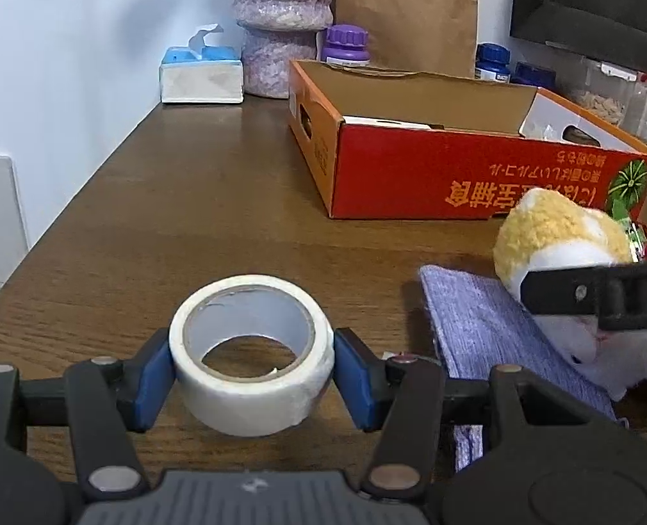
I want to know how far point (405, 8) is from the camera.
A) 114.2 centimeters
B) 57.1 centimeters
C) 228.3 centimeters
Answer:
B
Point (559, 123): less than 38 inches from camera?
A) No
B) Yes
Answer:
B
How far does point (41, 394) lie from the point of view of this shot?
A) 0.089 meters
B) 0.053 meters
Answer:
A
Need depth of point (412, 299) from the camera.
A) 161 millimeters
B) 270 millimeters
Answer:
B
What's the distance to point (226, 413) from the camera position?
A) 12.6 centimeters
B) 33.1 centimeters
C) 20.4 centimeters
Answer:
A
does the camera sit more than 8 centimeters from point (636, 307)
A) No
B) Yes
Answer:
B
